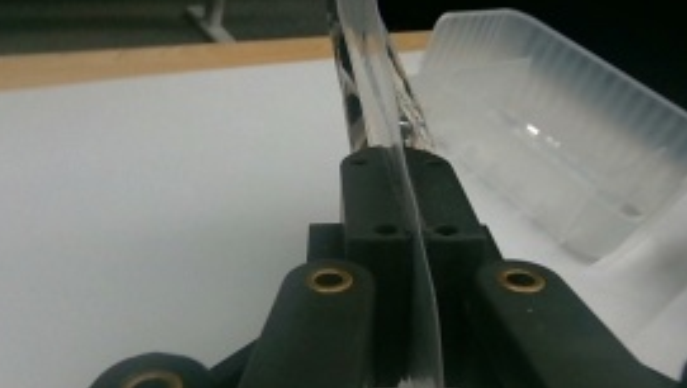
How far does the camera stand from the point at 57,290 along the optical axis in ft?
0.881

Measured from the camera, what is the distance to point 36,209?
30.4cm

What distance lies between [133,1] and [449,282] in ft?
7.182

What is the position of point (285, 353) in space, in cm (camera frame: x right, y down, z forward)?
(-0.7, 1.8, 6.2)

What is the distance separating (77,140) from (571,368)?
0.360 metres

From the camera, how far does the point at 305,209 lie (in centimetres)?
36.9

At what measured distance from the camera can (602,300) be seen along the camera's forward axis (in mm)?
385

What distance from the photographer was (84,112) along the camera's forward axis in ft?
1.250

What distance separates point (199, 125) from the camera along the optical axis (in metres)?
0.408

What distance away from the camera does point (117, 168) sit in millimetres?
348

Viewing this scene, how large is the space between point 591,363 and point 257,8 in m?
2.378

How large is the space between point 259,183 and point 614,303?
0.872 feet

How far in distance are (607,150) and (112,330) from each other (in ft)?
1.423

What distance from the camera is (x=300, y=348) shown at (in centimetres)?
6.3

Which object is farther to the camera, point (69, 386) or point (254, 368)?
point (69, 386)

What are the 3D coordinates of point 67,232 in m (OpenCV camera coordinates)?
(-0.149, 0.021, 0.299)

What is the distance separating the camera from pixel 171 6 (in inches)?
81.14

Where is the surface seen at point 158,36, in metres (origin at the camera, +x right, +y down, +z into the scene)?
(-0.615, -0.522, 1.859)

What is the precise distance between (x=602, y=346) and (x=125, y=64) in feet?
1.534

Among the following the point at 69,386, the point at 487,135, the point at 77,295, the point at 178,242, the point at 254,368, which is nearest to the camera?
the point at 254,368

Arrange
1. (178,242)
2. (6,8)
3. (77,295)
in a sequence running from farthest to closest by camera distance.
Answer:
1. (6,8)
2. (178,242)
3. (77,295)

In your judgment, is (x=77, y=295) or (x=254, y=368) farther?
(x=77, y=295)

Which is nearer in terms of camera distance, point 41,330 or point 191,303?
point 41,330
